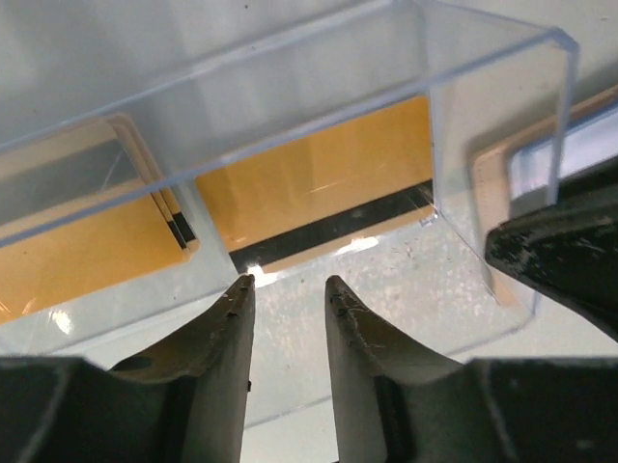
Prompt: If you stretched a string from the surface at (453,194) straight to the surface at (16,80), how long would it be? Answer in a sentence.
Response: Measured point to point, the surface at (453,194) and the surface at (16,80) are 161 mm apart.

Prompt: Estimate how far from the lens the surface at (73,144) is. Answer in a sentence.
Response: The surface at (73,144) sits 127 mm from the camera.

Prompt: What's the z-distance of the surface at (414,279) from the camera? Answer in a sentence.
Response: Along the camera's viewing axis, the surface at (414,279) is 206 mm out.

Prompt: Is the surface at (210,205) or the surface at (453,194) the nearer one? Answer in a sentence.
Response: Between the surface at (210,205) and the surface at (453,194), the lens is nearest to the surface at (210,205).

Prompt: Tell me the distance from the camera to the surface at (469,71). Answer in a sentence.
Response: Measured from the camera, the surface at (469,71) is 143 mm away.

